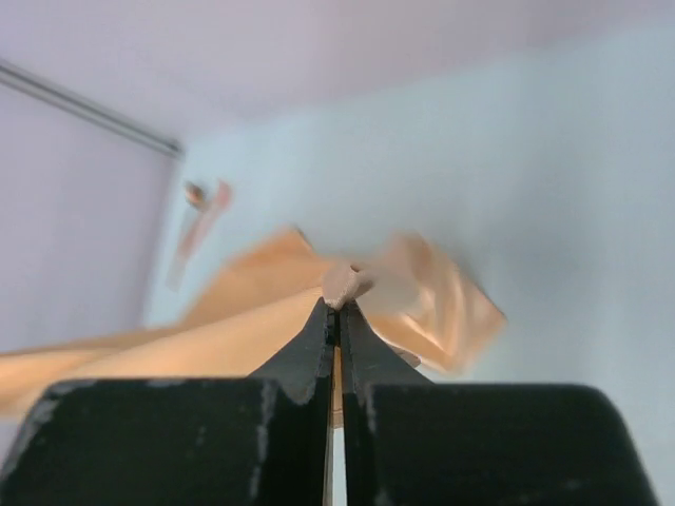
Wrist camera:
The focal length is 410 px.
<question>Who is nearer to the camera, the spot at [227, 142] or the spot at [90, 34]?</question>
<answer>The spot at [90, 34]</answer>
<question>Can you tell if the spot at [552, 167] is more than 30 cm away from the camera?</question>
<answer>Yes</answer>
<question>Estimate how far from the lens the spot at [302, 118] is. (Unit: cm)</question>
<answer>67.6 cm</answer>
<question>In terms of depth, which comes first from the camera: the spot at [638, 159] or the spot at [470, 31]?</question>
<answer>The spot at [638, 159]</answer>
<question>What's the straight distance from the spot at [429, 300] over to the spot at [302, 118]? (Unit: cm)</question>
<answer>40.0 cm</answer>
<question>Estimate the distance from the camera to the spot at [429, 300]. (Unit: cm)</question>
<answer>42.9 cm</answer>
